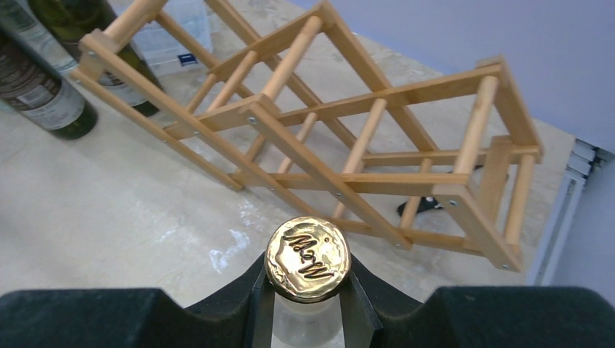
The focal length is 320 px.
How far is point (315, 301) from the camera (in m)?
0.095
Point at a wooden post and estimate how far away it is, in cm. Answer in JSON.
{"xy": [487, 90], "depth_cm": 23.7}
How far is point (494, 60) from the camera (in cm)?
24.2
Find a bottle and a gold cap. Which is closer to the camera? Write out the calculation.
Bottle: pixel (41, 96), depth ≈ 40.0 cm
Gold cap: pixel (308, 253), depth ≈ 9.9 cm
Compare the depths: 9.9 < 40.0
Closer: gold cap
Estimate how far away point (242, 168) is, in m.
0.342
